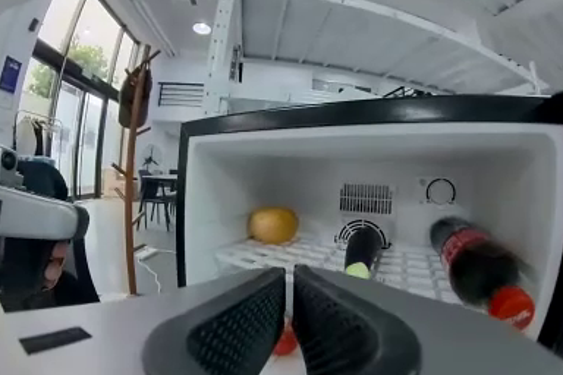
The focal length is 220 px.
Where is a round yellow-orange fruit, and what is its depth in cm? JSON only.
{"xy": [274, 226], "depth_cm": 32.5}
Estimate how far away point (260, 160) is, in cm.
38.4
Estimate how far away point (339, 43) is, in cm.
103.6
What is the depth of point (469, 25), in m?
1.53
